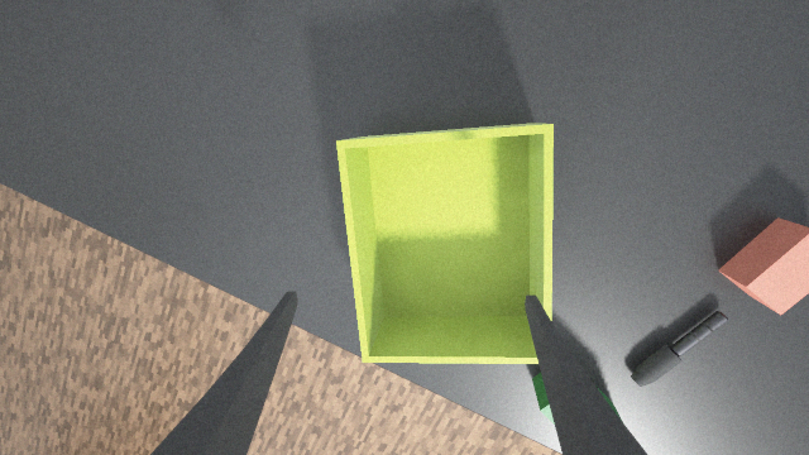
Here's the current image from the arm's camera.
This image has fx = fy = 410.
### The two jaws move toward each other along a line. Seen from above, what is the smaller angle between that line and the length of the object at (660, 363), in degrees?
49°

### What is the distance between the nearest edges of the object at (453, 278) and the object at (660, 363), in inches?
2.3 inches

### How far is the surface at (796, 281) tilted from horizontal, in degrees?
0°

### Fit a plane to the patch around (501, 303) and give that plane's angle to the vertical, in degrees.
90°

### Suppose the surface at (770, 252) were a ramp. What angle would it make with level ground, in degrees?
90°

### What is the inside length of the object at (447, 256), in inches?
3.8 inches

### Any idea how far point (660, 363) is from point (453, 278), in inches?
4.5 inches

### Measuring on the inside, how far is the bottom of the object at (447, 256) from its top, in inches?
1.6 inches

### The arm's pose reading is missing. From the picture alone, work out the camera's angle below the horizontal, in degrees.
73°

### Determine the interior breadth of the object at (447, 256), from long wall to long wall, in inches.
3.1 inches

